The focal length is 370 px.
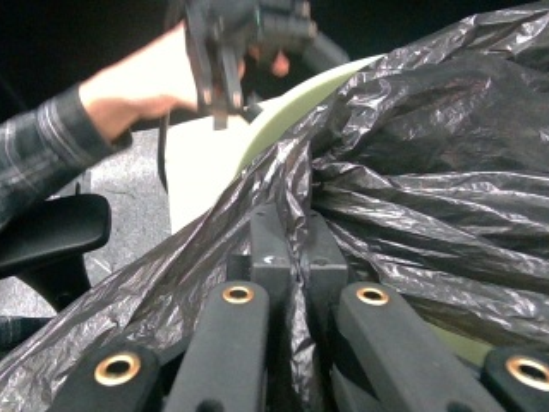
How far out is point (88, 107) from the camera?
344 mm

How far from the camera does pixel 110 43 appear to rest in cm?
107.8

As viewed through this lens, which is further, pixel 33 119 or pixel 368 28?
pixel 368 28

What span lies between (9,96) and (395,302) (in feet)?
4.791

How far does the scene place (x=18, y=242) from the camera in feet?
1.392

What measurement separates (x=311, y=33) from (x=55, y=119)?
253mm

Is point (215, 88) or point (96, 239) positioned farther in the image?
point (96, 239)

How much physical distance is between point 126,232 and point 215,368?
1.319 m

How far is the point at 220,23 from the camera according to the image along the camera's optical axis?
0.280 metres

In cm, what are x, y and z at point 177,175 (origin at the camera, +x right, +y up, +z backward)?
(-12.6, 3.9, -47.4)

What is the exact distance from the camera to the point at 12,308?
115.1cm

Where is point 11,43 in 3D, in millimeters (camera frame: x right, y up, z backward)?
(-769, 475, -1023)

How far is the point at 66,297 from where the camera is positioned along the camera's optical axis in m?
0.518

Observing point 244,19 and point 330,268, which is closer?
point 330,268

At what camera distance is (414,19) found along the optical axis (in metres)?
1.212

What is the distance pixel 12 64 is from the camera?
1.069m

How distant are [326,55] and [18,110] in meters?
1.268

